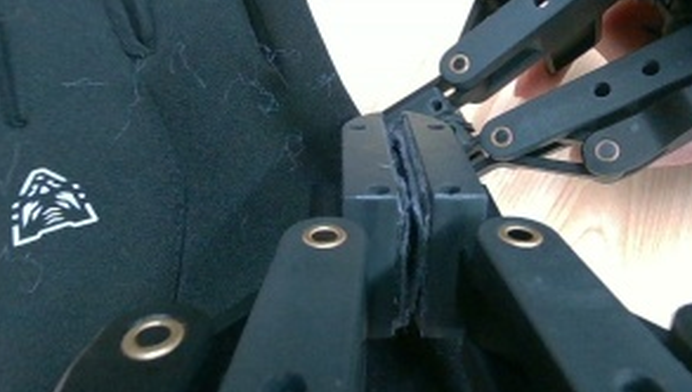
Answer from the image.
what is distance of the black glove near 83,133 to the camera
Tell me briefly. Answer: Maybe 13.0 centimetres.
Report the depth value at the spot at pixel 38,206. Answer in a sentence. Answer: It's roughly 11.5 centimetres from the lens.
Determine whether the spot at pixel 230,72 or the spot at pixel 638,15 is closer to the camera. Answer in a sentence. Answer: I'd say the spot at pixel 638,15.
In this photo, does the spot at pixel 123,270 lie less than 8 centimetres from the point the shot was taken from? Reply YES or NO. Answer: NO.
